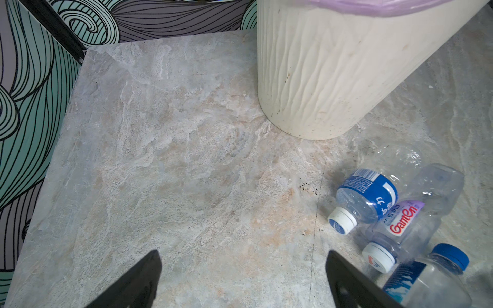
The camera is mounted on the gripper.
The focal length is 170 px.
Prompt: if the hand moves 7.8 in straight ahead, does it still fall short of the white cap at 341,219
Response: no

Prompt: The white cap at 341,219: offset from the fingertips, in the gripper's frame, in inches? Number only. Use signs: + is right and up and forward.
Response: (+5.4, -3.5, +4.4)

